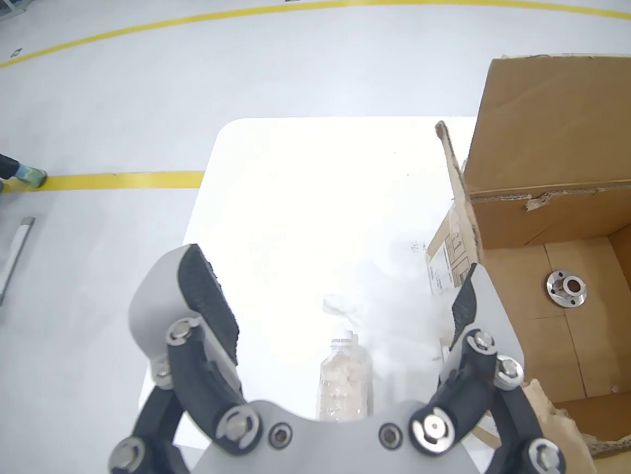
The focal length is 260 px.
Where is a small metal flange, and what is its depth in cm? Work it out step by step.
Pixel: (567, 287)
Edge pixels: (546, 278), (585, 300)
Size in pixels = √((585 − 546)² + (300 − 278)²) = 45 px
Actual size ≈ 5.9 cm
Distance from the camera = focal length × actual size ÷ size in pixels = 260 × 5.9 ÷ 45 = 34.1 cm
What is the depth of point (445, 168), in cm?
46.0
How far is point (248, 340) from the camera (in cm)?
38.3
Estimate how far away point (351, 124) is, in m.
0.511
